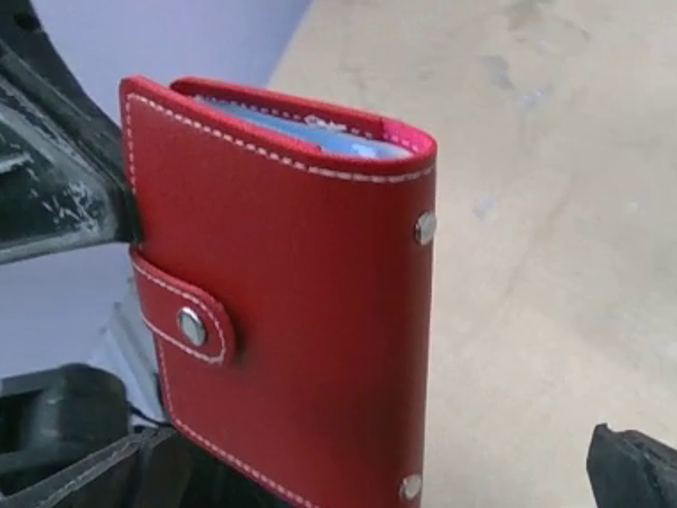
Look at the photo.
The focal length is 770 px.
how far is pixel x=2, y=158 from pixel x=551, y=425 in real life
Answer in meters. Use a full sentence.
As the crow flies, pixel x=551, y=425 to pixel x=2, y=158 is 0.259 m.
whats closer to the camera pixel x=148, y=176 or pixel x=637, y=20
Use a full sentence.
Between pixel x=637, y=20 and pixel x=148, y=176, the nearer to the camera turns out to be pixel x=148, y=176.
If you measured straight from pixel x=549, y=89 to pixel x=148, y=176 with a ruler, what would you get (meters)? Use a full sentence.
The distance from pixel x=549, y=89 to pixel x=148, y=176 is 0.309 m.
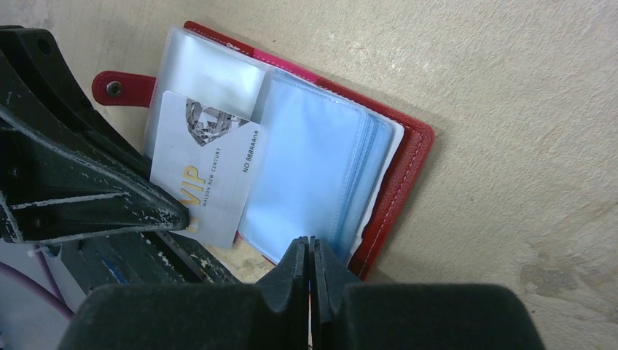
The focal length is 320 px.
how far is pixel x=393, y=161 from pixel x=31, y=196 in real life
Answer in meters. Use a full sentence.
As the crow flies, pixel x=31, y=196 to pixel x=393, y=161 is 0.177 m.
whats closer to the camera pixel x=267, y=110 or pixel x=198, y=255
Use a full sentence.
Between pixel x=198, y=255 and pixel x=267, y=110, the nearer to the camera turns out to be pixel x=267, y=110.
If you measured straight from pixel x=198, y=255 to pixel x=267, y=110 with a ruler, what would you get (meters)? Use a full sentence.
The distance from pixel x=198, y=255 to pixel x=267, y=110 is 0.125 m.
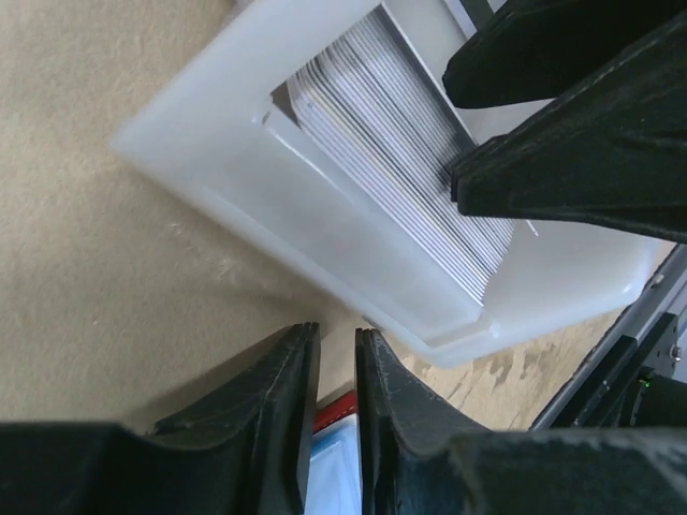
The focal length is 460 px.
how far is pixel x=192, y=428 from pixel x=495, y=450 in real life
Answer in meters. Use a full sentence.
As the crow flies, pixel x=495, y=450 to pixel x=192, y=428 is 0.053 m.
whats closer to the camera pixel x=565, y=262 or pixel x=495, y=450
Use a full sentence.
Between pixel x=495, y=450 and pixel x=565, y=262, the nearer to the camera turns out to be pixel x=495, y=450.
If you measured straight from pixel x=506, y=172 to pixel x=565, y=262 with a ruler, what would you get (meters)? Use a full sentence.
The distance from pixel x=506, y=172 to pixel x=565, y=262 is 0.050 m.
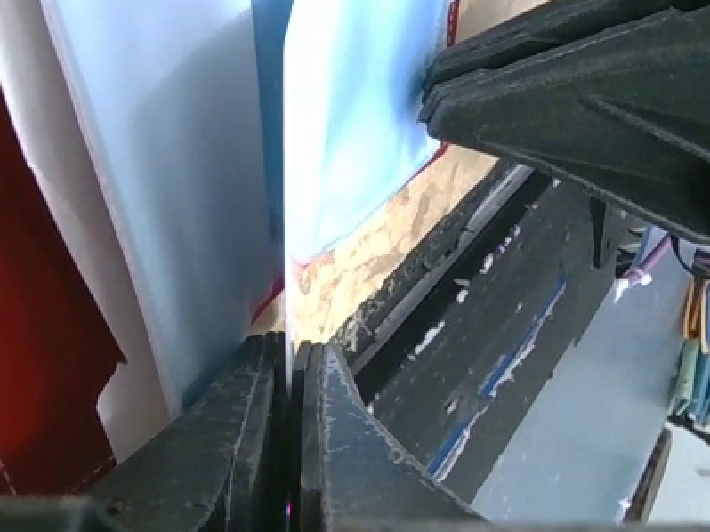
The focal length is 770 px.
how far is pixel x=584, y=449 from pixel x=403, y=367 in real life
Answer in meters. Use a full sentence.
As the crow flies, pixel x=403, y=367 to pixel x=584, y=449 is 0.333 m.
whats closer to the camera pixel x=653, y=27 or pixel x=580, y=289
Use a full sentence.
Between pixel x=580, y=289 and pixel x=653, y=27, the nearer to the camera turns out to be pixel x=653, y=27.
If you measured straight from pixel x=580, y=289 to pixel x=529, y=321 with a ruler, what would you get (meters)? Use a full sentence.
The distance from pixel x=580, y=289 to pixel x=529, y=321 is 0.070 m.
